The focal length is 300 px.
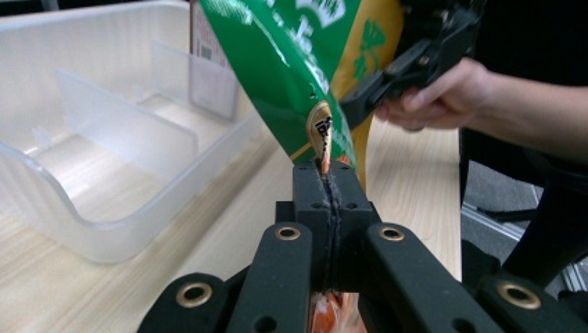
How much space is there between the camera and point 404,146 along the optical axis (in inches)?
15.53

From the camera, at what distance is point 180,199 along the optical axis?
21.3cm

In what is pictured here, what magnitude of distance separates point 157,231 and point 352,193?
16.5cm

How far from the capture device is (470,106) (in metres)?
0.263

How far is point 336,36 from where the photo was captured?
0.158m

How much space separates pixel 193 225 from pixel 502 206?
1645 millimetres

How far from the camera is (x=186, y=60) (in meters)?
0.299

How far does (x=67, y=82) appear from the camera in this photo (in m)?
0.225

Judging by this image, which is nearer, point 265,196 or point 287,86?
point 287,86

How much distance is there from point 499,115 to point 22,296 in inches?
15.12

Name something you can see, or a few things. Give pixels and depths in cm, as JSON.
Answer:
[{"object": "small packet", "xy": [207, 68], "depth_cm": 29.6}]

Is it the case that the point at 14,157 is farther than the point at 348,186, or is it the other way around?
the point at 14,157

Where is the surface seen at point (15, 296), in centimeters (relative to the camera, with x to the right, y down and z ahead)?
(-15.4, 7.1, 16.6)

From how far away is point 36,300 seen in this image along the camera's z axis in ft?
0.546

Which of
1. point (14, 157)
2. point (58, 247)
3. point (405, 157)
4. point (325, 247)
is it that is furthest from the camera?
point (405, 157)

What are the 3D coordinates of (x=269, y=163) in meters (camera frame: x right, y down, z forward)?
(-0.024, -0.004, 0.302)

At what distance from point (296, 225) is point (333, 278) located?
23 millimetres

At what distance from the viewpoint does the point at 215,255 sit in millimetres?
213
